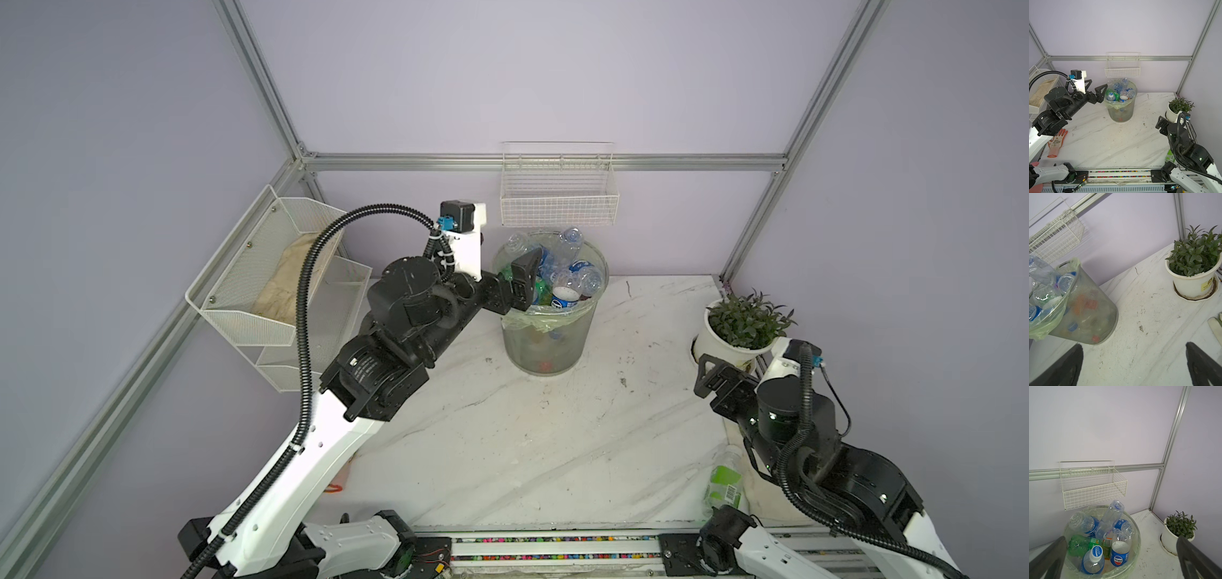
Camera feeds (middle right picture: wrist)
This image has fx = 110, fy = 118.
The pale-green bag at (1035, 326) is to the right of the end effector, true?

no

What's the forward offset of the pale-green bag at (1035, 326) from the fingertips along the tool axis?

Approx. 14.1 centimetres.

